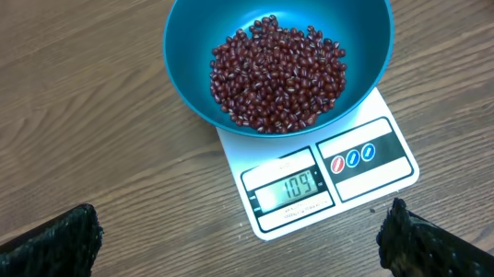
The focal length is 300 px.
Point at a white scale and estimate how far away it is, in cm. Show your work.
Location: (310, 175)
Edge pixels: (237, 187), (399, 128)
Span in the image = √((399 − 237)² + (187 − 128)²) = 172 px
Real span ≈ 15.3 cm
Depth = focal length × real span ÷ span in the image = 300 × 15.3 ÷ 172 = 26.7 cm
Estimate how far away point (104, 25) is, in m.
0.378
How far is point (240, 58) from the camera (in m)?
0.274
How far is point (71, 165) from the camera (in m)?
0.322
